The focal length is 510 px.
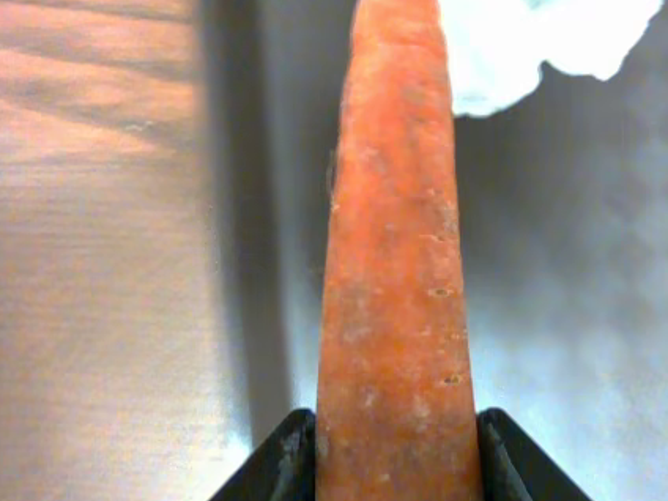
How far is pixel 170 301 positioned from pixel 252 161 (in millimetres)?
48

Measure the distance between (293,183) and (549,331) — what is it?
8.7 centimetres

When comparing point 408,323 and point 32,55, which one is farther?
point 32,55

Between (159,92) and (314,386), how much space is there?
0.097m

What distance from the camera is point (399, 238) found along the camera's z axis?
0.092m

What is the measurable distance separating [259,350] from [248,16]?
3.79 inches

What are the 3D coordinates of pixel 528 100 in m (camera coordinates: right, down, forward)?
(0.056, -0.044, 0.142)

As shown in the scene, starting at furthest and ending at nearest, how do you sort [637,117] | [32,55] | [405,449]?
[32,55] → [637,117] → [405,449]

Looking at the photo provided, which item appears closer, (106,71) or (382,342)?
(382,342)

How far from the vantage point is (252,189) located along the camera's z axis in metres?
0.151

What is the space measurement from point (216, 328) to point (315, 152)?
0.060 metres

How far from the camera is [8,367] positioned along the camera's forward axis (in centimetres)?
16.5

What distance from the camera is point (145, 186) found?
0.516 feet

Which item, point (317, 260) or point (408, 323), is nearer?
point (408, 323)

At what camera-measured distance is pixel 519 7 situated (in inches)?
5.00

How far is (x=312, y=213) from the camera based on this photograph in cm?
15.1

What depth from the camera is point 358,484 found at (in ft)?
0.247

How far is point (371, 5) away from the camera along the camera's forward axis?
0.395 feet

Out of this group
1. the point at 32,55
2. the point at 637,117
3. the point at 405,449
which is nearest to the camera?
the point at 405,449

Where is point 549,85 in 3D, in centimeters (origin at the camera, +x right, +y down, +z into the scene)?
(6.2, -4.8, 14.1)

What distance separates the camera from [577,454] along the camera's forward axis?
0.146 meters

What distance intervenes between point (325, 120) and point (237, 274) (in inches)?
2.04

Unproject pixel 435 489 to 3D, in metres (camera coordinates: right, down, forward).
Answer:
(0.015, 0.035, 0.074)
